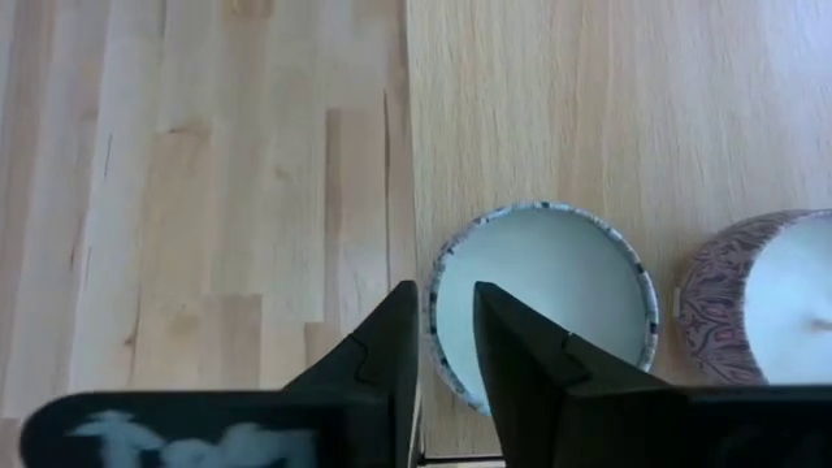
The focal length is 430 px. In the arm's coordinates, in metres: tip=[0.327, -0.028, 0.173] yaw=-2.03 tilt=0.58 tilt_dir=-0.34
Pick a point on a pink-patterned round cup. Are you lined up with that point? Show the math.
Pink-patterned round cup: at (729, 338)
Spot straight below the gripper: (454, 306)
Gap right in the image ≈ 0.071 m
Gap up in the image ≈ -0.008 m
Image right, in the arm's axes = (cos(yaw), sin(yaw)) = (cos(-2.03), sin(-2.03)) = (-0.443, -0.896)
Image up, in the arm's axes = (-sin(yaw), cos(yaw)) = (0.896, -0.443)
Move = gap right * image right + gap up * image up = 0.071 * (-0.443, -0.896) + (-0.008) * (0.896, -0.443) = (-0.039, -0.060) m
New position = tip + move = (0.327, -0.028) + (-0.039, -0.060) = (0.288, -0.088) m
Length of the move = sqrt((-0.039)^2 + (-0.060)^2) = 0.072 m
Lined up (within 0.02 m)? 0.072 >= 0.02, so no
